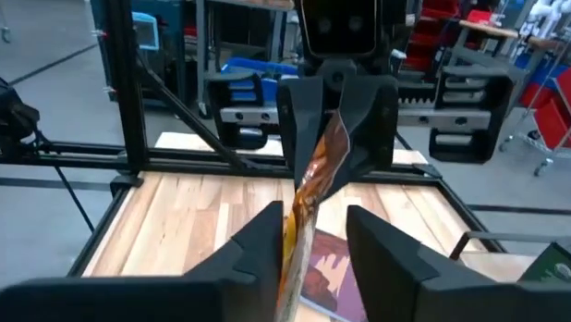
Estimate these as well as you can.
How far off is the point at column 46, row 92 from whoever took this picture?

The camera is 100.0 in from the point at column 46, row 92.

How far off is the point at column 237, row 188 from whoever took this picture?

The camera is 25.8 in from the point at column 237, row 188.

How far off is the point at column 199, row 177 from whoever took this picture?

The camera is 26.6 in from the point at column 199, row 177.

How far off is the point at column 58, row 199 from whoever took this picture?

The camera is 62.3 in from the point at column 58, row 199.

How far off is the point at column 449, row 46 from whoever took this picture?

The camera is 153.0 in from the point at column 449, row 46.

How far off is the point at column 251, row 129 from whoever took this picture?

The camera is 9.2 in from the point at column 251, row 129.

